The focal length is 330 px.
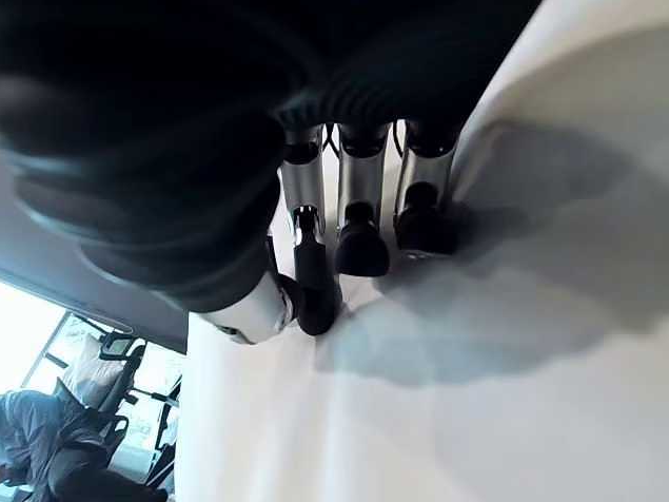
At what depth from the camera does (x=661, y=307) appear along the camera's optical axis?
3.50 inches

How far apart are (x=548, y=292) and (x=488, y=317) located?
0.021 meters

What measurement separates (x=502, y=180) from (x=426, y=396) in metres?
0.094

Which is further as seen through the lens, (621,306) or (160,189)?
(621,306)

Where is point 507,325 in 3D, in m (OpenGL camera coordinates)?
(0.060, -0.026, -0.118)

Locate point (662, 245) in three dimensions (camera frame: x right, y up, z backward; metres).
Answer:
(0.089, 0.001, -0.095)

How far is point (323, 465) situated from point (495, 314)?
0.104 m

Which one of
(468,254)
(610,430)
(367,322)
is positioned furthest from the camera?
(367,322)

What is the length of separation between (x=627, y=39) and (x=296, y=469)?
0.759 ft

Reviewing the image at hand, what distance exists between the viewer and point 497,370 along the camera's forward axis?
0.372ft

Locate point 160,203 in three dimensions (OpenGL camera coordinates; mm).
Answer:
(-33, 9, -63)

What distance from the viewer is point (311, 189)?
158 mm

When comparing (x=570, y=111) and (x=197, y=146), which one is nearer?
(x=197, y=146)

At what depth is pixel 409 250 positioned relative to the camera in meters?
0.147

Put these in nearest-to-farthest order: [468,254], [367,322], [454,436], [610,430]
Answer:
1. [610,430]
2. [454,436]
3. [468,254]
4. [367,322]

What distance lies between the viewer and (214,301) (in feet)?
0.318

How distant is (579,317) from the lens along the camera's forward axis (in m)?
0.102

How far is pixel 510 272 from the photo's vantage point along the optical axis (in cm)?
12.5

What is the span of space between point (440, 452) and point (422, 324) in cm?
4.9

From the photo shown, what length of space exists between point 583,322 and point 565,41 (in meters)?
0.125

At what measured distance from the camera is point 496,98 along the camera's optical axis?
0.170 meters

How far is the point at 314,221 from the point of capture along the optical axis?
168 mm

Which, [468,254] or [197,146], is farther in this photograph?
[468,254]
